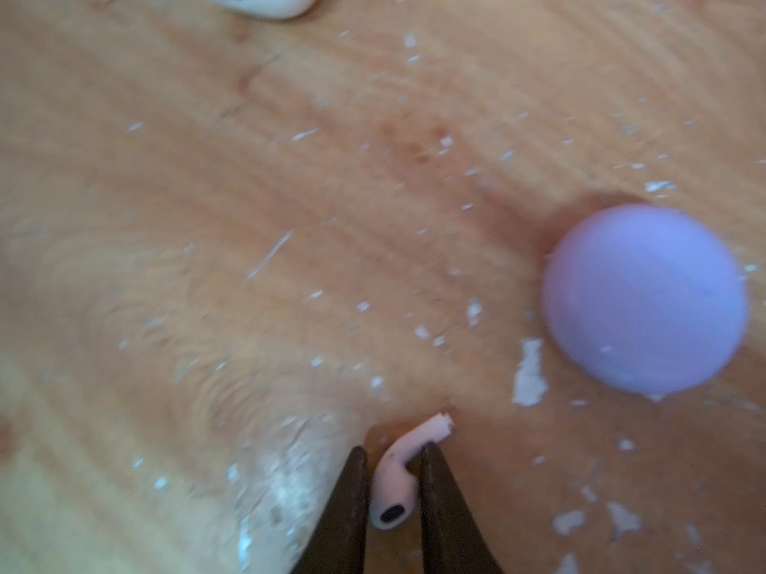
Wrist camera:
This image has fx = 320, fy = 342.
If the matte lilac domed case @ column 645, row 298 were shoved to the left across the picture, would it head toward the middle or the edge?
Answer: The middle.
If you cut the photo in half but wanted to keep the part of the matte lilac domed case @ column 645, row 298, which half would you keep, left or right?
Answer: Right.
